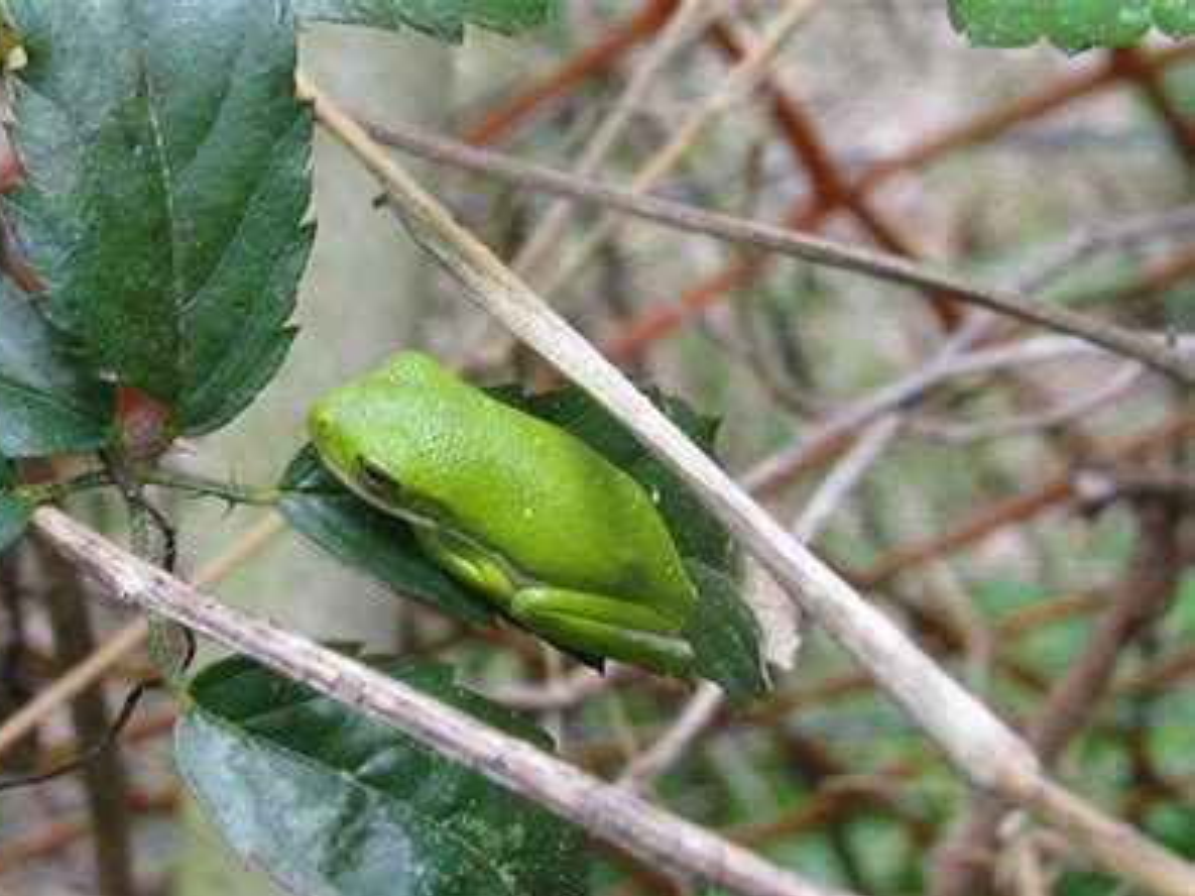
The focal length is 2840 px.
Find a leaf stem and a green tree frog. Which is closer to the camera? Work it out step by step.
Leaf stem: at (207, 485), depth ~ 23.4 cm
Green tree frog: at (512, 510), depth ~ 27.0 cm
Depths: 23.4 < 27.0
Closer to the camera: leaf stem
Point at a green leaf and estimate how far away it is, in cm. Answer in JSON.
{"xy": [388, 821], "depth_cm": 22.2}
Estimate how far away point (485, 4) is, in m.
0.24
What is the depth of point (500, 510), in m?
0.27
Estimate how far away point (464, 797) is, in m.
0.22
